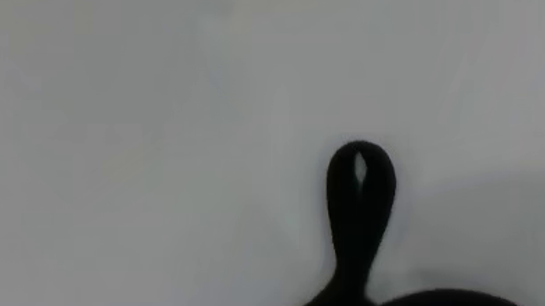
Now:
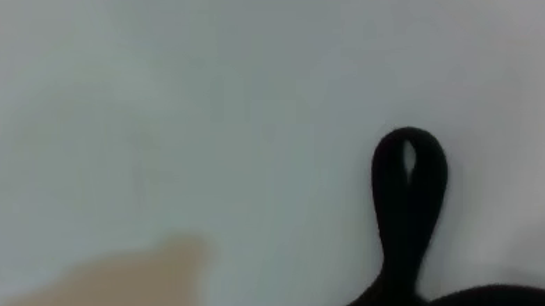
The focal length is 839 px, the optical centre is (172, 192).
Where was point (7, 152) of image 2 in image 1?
out of view
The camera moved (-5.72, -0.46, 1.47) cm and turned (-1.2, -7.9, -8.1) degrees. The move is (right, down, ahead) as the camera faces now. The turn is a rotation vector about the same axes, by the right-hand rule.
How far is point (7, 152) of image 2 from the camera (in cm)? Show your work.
Same point in image 1: out of view, so can't triangulate
Depth by eye ≈ 19.8 cm
